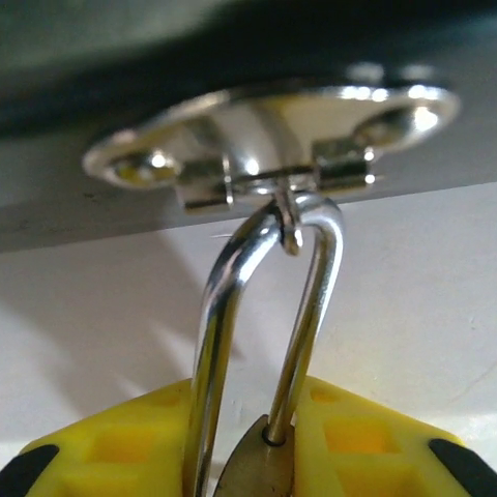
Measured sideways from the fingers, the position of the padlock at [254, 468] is 0.1 inches right.
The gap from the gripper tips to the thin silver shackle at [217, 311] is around 1.8 inches.
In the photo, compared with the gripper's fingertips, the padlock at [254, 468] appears lower.
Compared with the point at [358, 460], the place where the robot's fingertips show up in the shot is higher.
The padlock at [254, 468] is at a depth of 3.2 inches.
